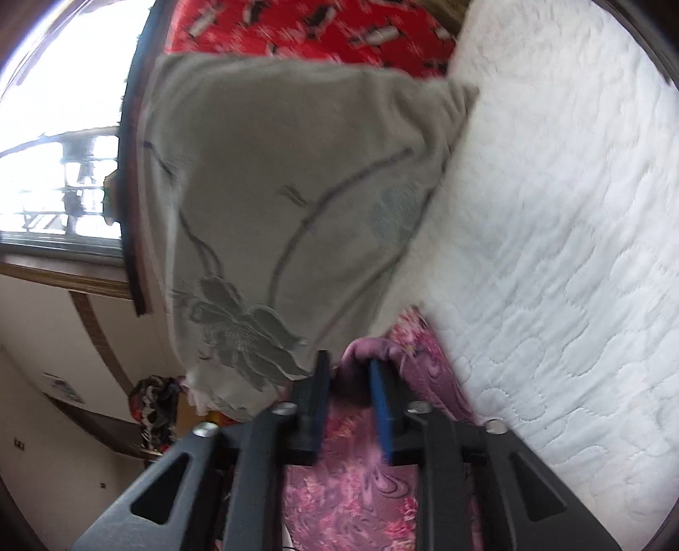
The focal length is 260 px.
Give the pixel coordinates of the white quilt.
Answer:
(565, 236)

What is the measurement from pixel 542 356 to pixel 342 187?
155 millimetres

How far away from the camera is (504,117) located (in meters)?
0.110

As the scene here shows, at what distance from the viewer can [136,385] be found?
3.071ft

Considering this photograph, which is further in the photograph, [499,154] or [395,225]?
[395,225]

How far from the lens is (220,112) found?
13.7 cm

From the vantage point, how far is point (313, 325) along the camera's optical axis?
241mm

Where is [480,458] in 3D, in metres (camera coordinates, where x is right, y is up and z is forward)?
(0.043, -0.052, 0.059)

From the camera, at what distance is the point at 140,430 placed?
897 millimetres

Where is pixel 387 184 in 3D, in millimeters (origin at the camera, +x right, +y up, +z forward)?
(31, 71, 165)

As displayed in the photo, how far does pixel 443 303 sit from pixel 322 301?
105 mm

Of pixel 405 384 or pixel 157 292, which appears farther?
pixel 157 292

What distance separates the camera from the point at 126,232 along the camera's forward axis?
511 millimetres

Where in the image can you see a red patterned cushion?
(305, 30)

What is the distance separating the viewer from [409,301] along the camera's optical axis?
19.4cm

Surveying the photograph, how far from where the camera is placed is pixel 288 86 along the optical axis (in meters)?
0.130

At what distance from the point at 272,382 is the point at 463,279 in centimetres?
26.6

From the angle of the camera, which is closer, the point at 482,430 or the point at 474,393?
the point at 482,430

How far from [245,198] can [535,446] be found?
0.234m
